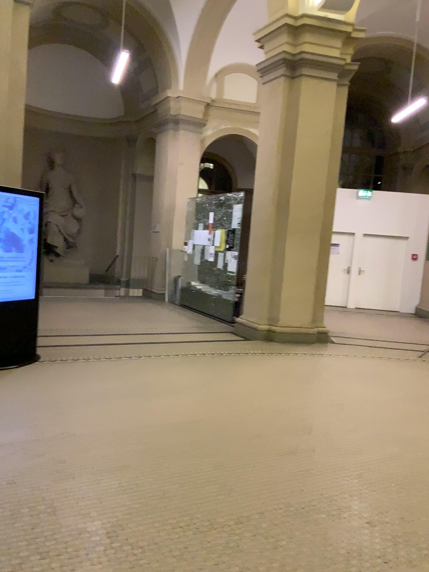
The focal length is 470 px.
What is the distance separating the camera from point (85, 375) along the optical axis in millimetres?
4598

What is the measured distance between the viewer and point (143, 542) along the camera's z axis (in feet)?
7.24

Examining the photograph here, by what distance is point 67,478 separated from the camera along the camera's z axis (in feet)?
8.87

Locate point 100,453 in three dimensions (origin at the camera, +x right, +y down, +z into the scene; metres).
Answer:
(-0.72, 1.11, 3.03)

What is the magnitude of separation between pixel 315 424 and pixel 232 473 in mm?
1147

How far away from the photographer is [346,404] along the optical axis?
435cm

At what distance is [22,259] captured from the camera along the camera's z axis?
4977mm

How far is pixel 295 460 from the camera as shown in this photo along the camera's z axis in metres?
3.15

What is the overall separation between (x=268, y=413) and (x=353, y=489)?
47.9 inches

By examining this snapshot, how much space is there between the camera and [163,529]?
2312mm

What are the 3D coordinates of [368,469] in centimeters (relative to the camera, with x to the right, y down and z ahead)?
(102, 124, 311)

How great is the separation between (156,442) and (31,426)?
91 cm

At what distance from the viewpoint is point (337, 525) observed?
245 centimetres

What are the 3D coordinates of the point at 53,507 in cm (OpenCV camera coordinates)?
(-82, 116, 242)

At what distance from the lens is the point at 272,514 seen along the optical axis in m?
2.51
